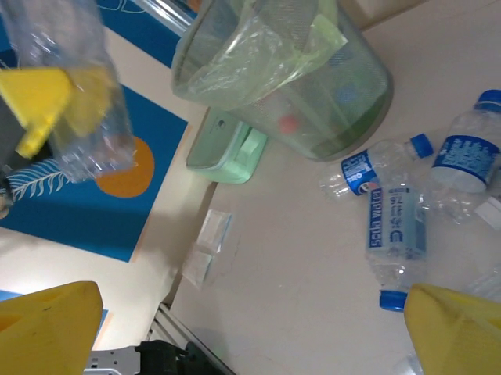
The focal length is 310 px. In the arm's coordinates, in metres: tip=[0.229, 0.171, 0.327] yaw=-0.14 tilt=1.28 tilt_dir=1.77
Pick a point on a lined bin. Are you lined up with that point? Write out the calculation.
Lined bin: at (282, 70)
Spot straight below the gripper: right of the image
Error right in the image ≈ -0.059 m
Error up in the image ≈ 0.311 m
Image right, in the arm's axes = (cos(yaw), sin(yaw)) = (cos(-0.14), sin(-0.14)) = (0.990, -0.140)
Image up, in the arm's axes = (-sin(yaw), cos(yaw)) = (0.140, 0.990)
Move = error right · image right + error up · image up = -0.059 · (0.990, -0.140) + 0.311 · (0.140, 0.990) = (-0.015, 0.316) m
Target = tip + move = (0.229, 0.171) + (-0.015, 0.316) = (0.214, 0.487) m
Length of the move = √((-0.015)² + 0.316²) = 0.316 m
Lined up (within 0.02 m)? 0.316 ≥ 0.02, so no
